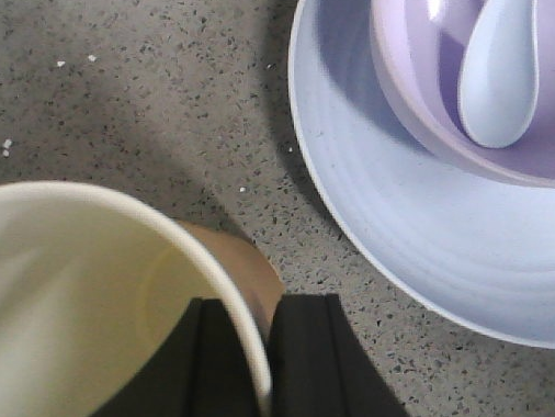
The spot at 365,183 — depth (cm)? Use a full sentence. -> The camera is separated from the spot at 365,183 by 23.5 cm.
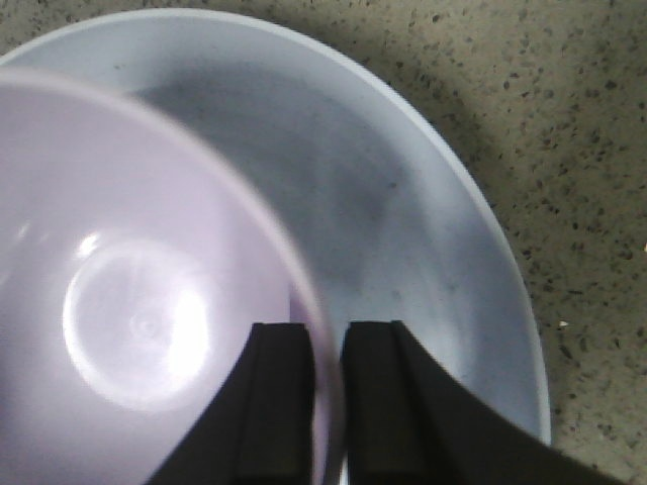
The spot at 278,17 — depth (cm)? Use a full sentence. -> The camera is separated from the spot at 278,17 by 18.1 cm.
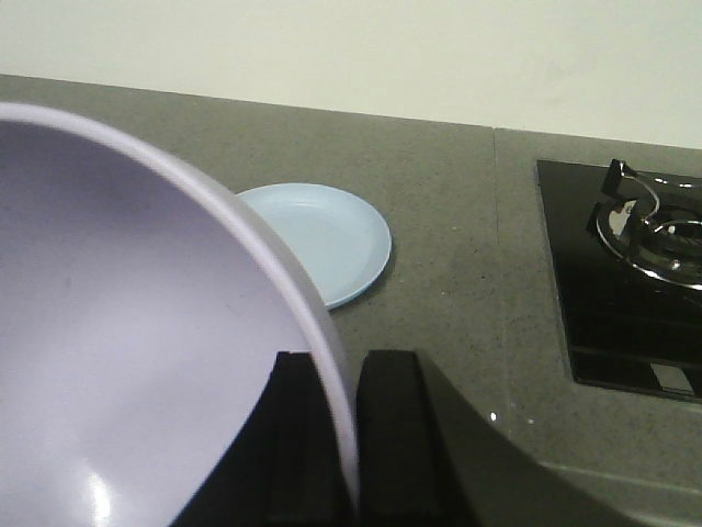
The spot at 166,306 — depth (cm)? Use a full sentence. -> The camera is separated from the spot at 166,306 by 15.8 cm.
